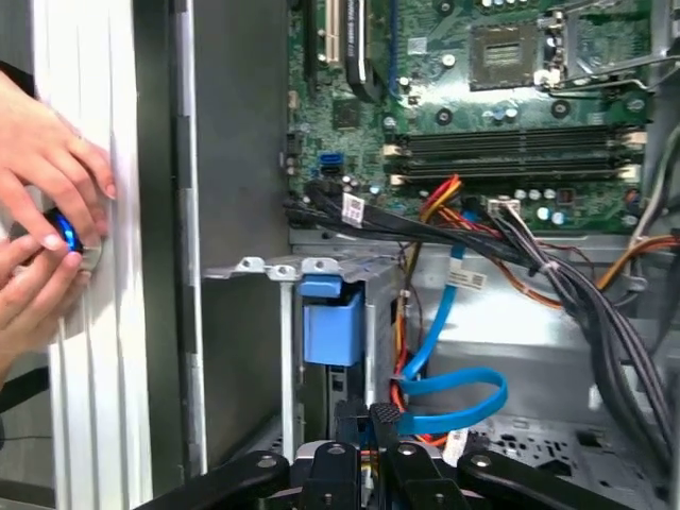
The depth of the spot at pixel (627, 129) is 25.4cm.
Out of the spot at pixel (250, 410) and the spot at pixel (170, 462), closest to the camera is the spot at pixel (170, 462).
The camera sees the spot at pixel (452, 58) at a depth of 28.9cm.
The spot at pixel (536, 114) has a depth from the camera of 27.9cm.
